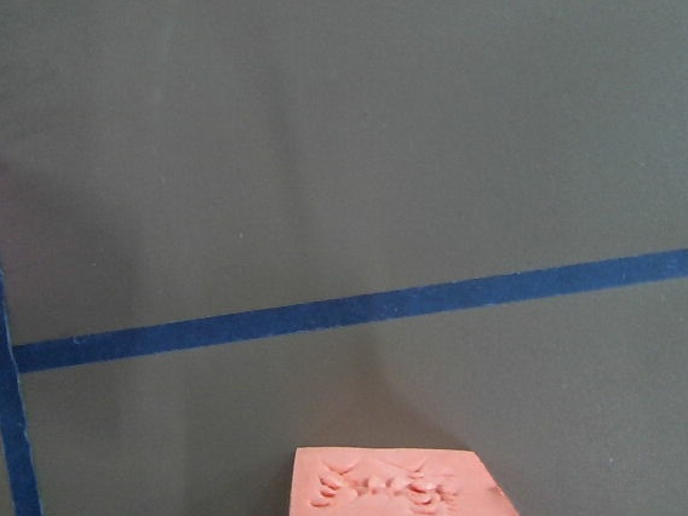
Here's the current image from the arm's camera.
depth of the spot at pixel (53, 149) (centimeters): 18
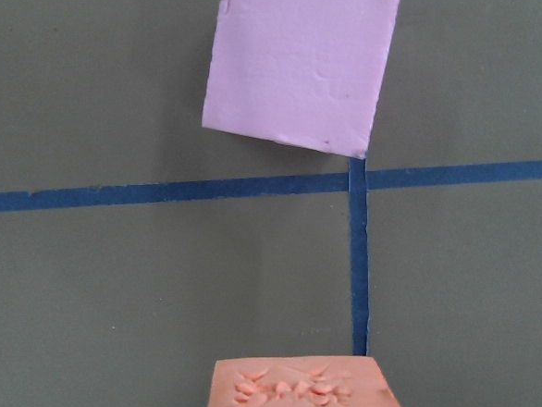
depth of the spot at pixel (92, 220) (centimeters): 22
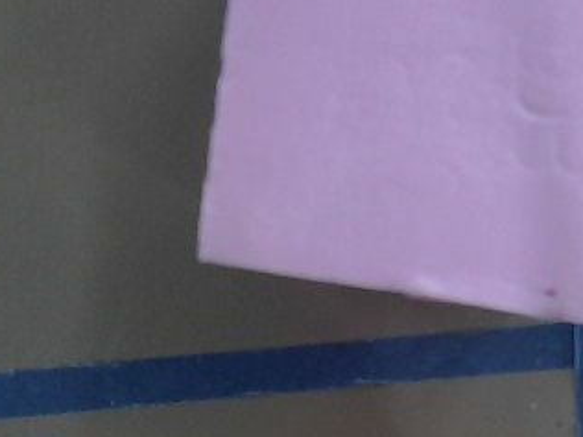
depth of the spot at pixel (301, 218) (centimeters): 11
